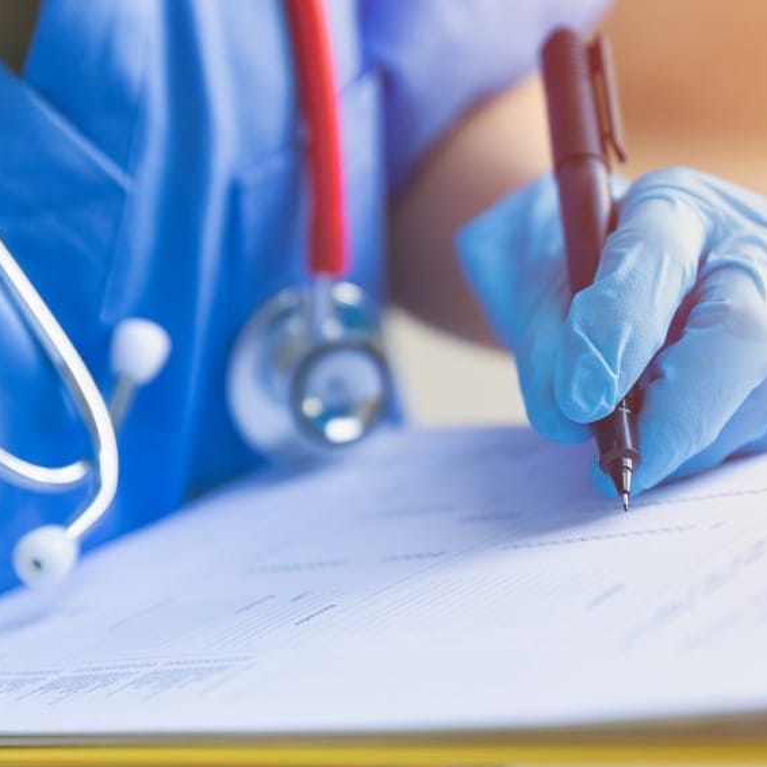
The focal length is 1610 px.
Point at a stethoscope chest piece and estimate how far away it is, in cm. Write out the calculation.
Position in the image: (309, 372)
Edge pixels: (273, 456), (346, 283)
Span in pixels = sqrt((346 - 273)**2 + (456 - 283)**2) = 188 px
Actual span ~ 6.2 cm
Distance from the camera = focal length * actual span / span in pixels = 1610 * 6.2 / 188 = 53.1 cm
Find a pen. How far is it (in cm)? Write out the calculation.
Position in the image: (587, 203)
Edge pixels: (566, 27), (624, 509)
Span in pixels = sqrt((624 - 566)**2 + (509 - 27)**2) = 485 px
Actual span ~ 13.7 cm
Distance from the camera = focal length * actual span / span in pixels = 1610 * 13.7 / 485 = 45.5 cm
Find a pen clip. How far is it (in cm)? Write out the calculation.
Position in the image: (606, 96)
Edge pixels: (595, 35), (617, 160)
Span in pixels = sqrt((617 - 595)**2 + (160 - 35)**2) = 127 px
Actual span ~ 3.7 cm
Distance from the camera = focal length * actual span / span in pixels = 1610 * 3.7 / 127 = 46.9 cm
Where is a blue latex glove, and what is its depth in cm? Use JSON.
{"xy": [668, 318], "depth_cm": 42.1}
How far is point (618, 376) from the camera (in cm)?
40.4
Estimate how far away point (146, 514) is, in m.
0.528
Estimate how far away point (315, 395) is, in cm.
52.6
